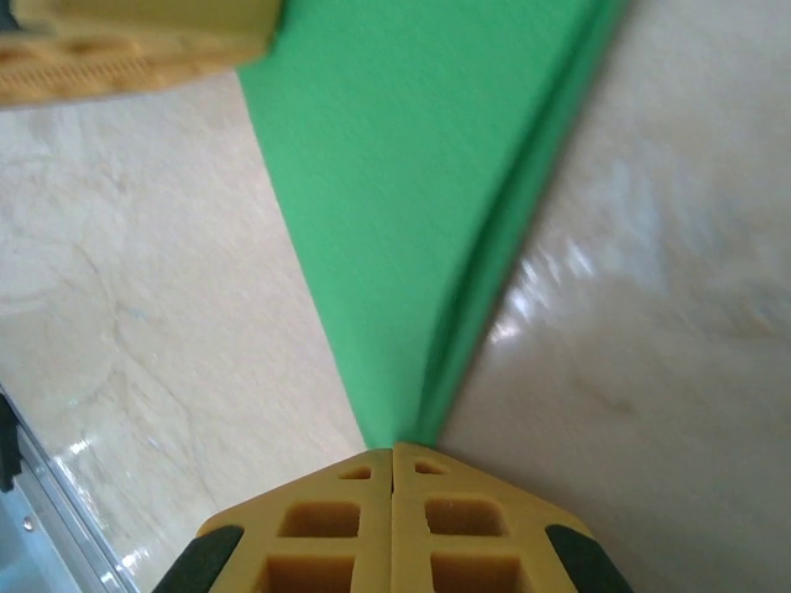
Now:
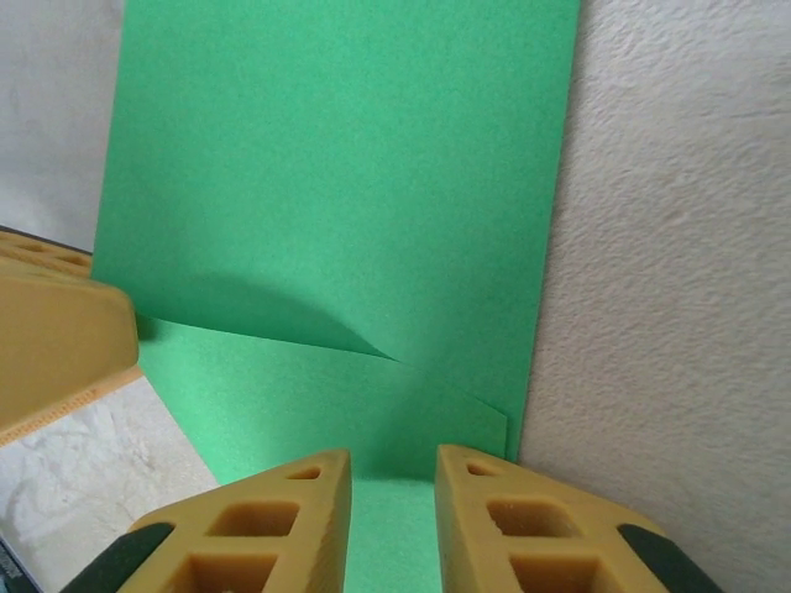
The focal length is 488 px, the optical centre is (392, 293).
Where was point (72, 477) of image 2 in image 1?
[26, 220]
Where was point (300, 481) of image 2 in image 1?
on the gripper
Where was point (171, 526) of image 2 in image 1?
on the gripper
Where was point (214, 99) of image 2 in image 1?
out of view
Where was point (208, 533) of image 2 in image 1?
on the gripper
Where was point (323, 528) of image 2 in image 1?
on the gripper
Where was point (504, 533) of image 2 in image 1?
on the gripper
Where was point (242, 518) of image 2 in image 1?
on the gripper
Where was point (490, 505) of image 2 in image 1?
on the gripper
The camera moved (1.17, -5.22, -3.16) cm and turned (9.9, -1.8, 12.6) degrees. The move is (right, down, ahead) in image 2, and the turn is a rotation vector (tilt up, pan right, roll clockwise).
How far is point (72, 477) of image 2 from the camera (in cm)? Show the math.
Same point in image 1: (26, 220)
Lens distortion: small
Corrected for the turn = (26, 220) rotated by (-9.9, 1.8, -12.6) degrees = (50, 383)
Shift in y = 383 - 477 = -94 px
Pixels from centre = 383 - 293 = 90 px
Depth = (focal length * move down - pixels from centre * move ahead) / shift = (488 * (-5.22) - 90 * (-3.16)) / (-94) = (-2547.36 - (-284.4)) / (-94) = -2262.96 / (-94) = 24.1 cm
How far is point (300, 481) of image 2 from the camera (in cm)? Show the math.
Same point in image 1: it moves with the camera, so can't triangulate
Depth by eye: about 7.6 cm
